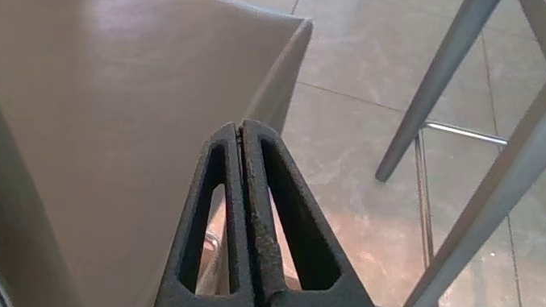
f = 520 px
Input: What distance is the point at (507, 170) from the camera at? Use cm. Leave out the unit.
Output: 62.8
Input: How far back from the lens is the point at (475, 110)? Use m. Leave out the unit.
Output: 1.467
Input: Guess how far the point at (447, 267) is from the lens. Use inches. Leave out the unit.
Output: 29.1
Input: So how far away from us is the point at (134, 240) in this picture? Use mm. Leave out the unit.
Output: 270
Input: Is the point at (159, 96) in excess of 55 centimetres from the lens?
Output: no
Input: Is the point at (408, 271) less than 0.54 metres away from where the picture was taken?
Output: no
